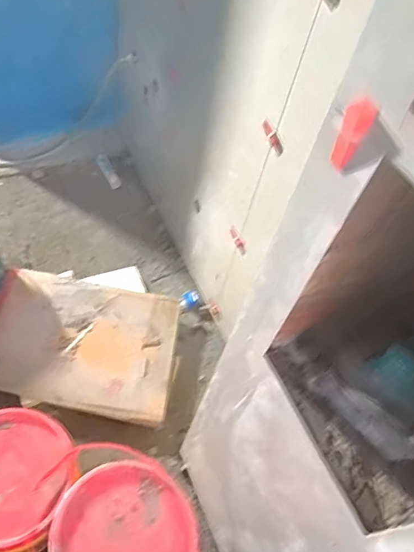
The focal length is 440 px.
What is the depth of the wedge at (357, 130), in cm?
40.0
